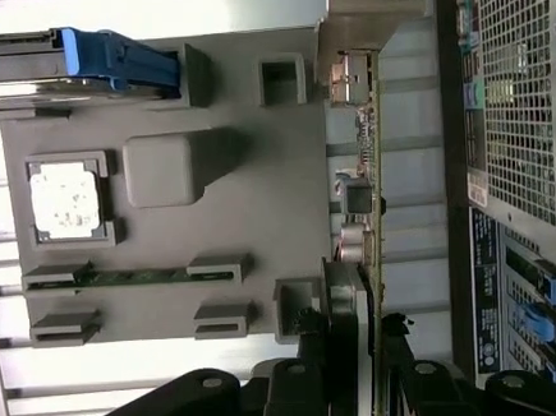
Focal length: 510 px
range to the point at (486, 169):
28.2 centimeters.
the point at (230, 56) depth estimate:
33.3 centimeters.
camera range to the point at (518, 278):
30.0 centimeters.
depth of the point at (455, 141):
31.7 centimeters.
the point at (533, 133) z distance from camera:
21.5 centimeters.
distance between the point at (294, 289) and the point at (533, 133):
19.0 centimeters.
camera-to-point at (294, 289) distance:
34.8 centimeters.
